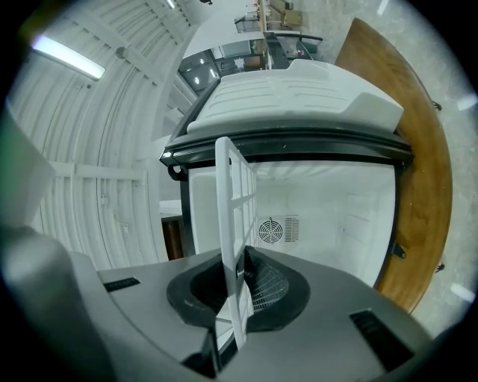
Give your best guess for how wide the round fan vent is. 0.084 meters.
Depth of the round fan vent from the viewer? 0.380 meters.
